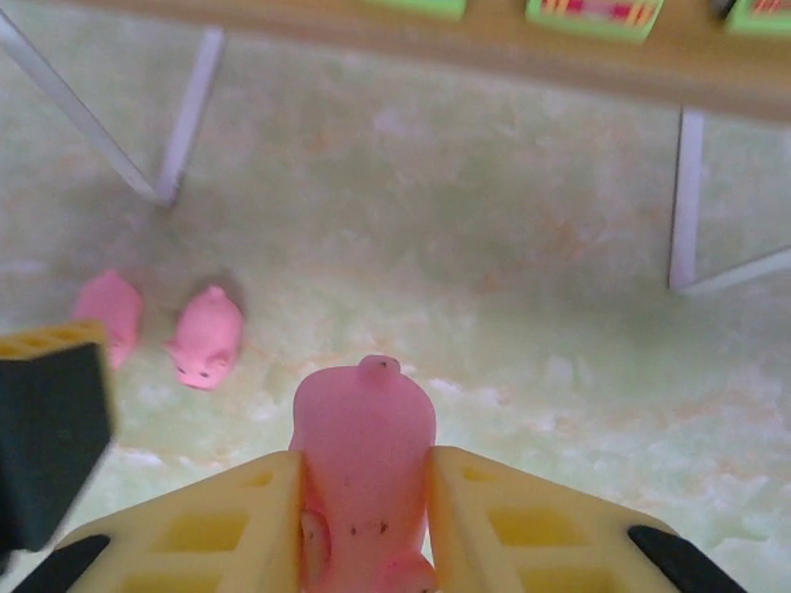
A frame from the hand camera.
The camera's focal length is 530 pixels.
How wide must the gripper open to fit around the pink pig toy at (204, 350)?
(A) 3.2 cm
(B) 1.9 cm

(A)

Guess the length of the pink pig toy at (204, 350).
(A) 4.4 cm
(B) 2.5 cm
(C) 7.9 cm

(A)

